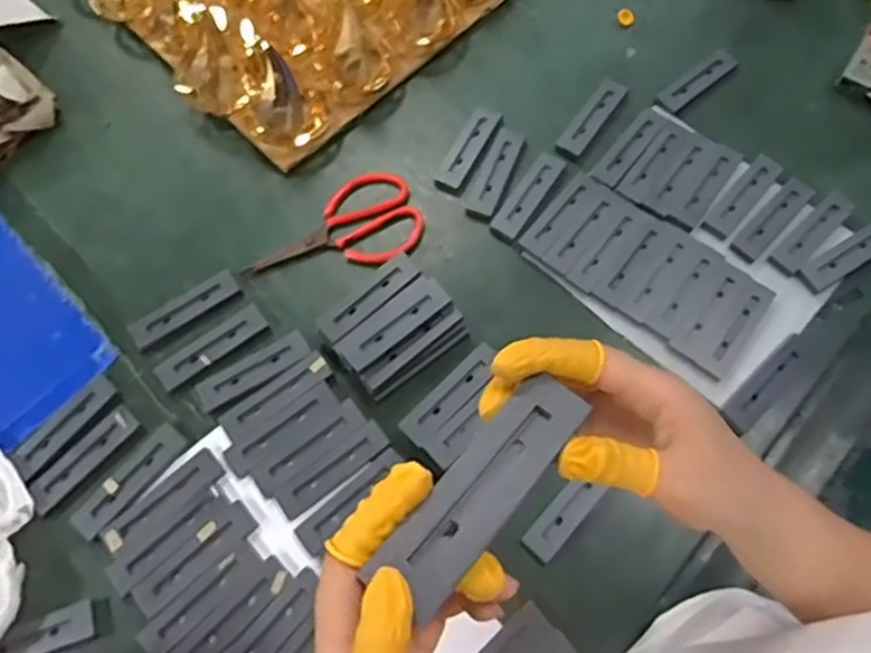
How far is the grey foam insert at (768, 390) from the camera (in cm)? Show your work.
Endpoints: (805, 343), (729, 424)
Actual span ≈ 10.4 cm
Apparent span = √((805 − 729)² + (424 − 343)²) = 111 px
Focal length ≈ 700 px
Distance = focal length × actual span ÷ apparent span = 700 × 10.4 ÷ 111 = 65.6 cm
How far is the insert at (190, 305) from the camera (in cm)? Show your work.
Endpoints: (133, 340), (236, 277)
Actual span ≈ 12.0 cm
Apparent span = √((236 − 133)² + (340 − 277)²) = 121 px
Distance = focal length × actual span ÷ apparent span = 700 × 12.0 ÷ 121 = 69.4 cm
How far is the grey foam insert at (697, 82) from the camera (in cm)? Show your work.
Endpoints: (662, 107), (731, 55)
Actual span ≈ 9.9 cm
Apparent span = √((731 − 662)² + (107 − 55)²) = 86 px
Distance = focal length × actual span ÷ apparent span = 700 × 9.9 ÷ 86 = 80.6 cm
